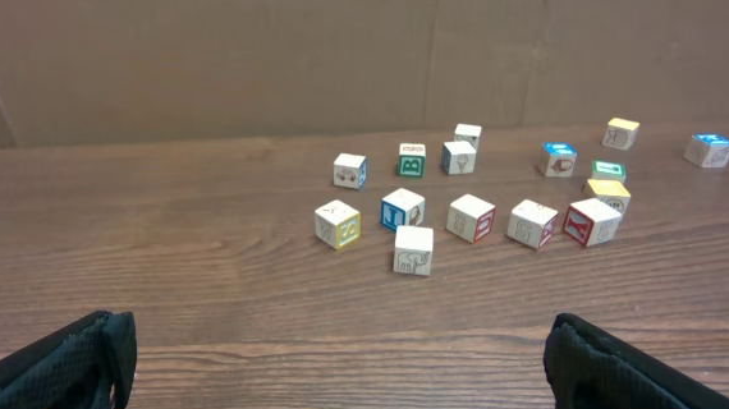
Operator: If we want the lettered cube at 532,221 and the numbered cube at 337,215 less likely to touch, which way should the lettered cube at 532,221 be nudged sideways in the picture, right or left?
Robot: right
Operator: To check whether a tray fits between them, you run a ruler from the numbered cube at 337,215 toward the lettered cube at 532,221. Which way in the picture does it point, right or left?
Robot: right
